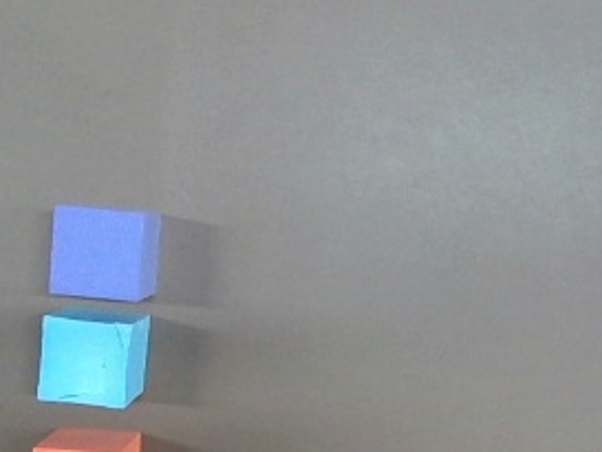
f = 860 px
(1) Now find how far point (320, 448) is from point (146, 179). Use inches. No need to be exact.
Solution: Somewhere around 9 inches.
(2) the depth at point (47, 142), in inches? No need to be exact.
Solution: Close to 25 inches.
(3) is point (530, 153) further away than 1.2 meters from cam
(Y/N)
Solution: N
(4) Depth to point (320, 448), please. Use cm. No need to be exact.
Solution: Close to 64 centimeters.
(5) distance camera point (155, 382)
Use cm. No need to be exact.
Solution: Around 64 centimeters.
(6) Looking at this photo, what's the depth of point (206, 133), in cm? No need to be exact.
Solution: Maybe 63 centimeters.
